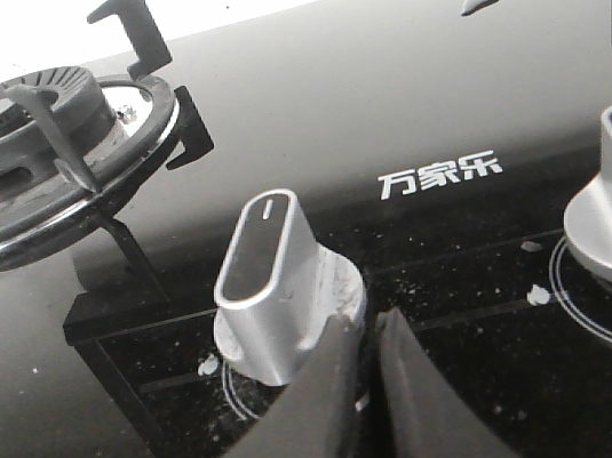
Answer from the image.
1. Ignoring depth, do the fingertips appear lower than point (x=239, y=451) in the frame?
No.
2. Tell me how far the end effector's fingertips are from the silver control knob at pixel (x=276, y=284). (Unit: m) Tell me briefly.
My estimate: 0.029 m.
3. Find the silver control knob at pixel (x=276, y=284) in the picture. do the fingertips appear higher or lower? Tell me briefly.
The fingertips are lower in the picture.
